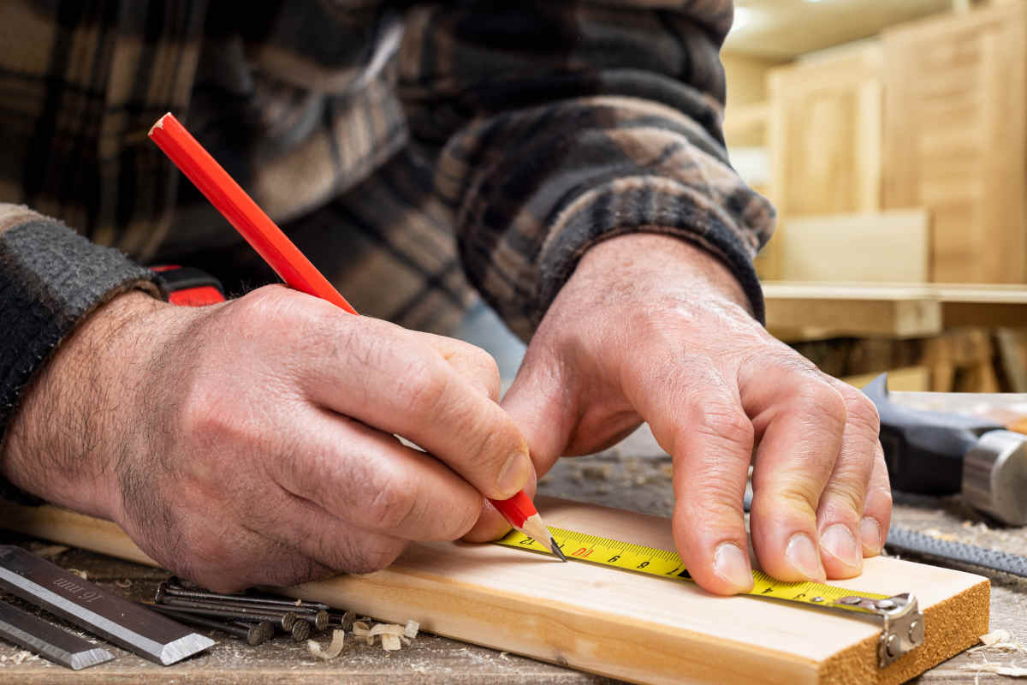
Input: If you stretched a string from the nail @ (240, 598) straight to the red carpenter pencil @ (288, 264), how long would it be?
Output: approx. 3.7 inches
